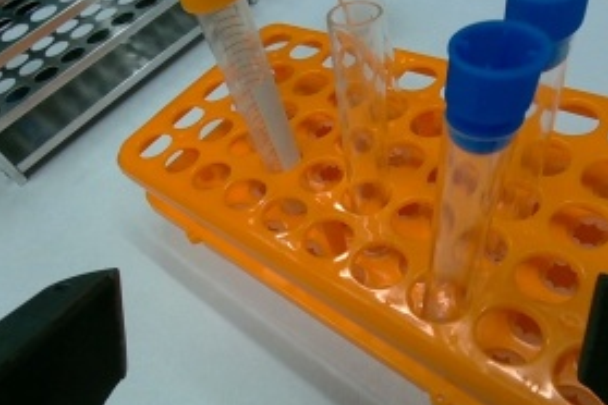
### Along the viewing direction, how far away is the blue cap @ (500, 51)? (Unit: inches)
3.4 inches

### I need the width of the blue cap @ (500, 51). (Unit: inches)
0.6 inches

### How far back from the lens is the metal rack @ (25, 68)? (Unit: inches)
12.9 inches

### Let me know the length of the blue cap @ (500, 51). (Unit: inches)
0.9 inches

